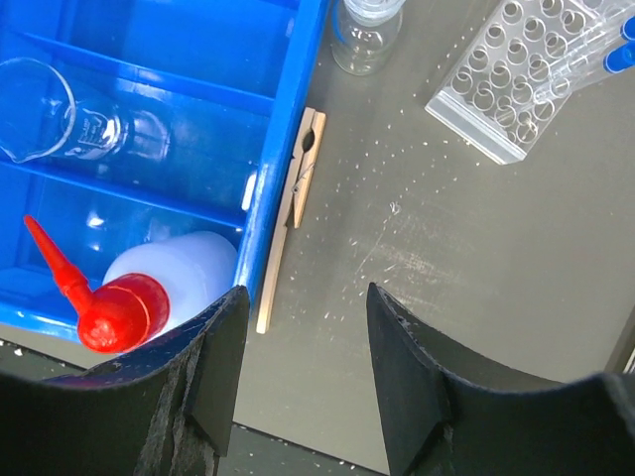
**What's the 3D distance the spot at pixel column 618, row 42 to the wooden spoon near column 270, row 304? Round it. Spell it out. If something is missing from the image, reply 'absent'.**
absent

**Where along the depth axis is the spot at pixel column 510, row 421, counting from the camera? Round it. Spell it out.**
Five centimetres

